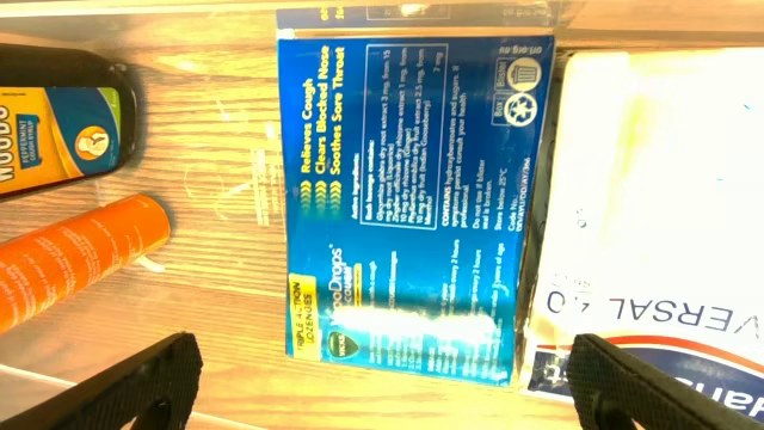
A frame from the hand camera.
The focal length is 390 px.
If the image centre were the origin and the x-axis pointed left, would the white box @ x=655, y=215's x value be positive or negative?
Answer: negative
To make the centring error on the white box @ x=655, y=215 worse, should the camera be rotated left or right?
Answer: left
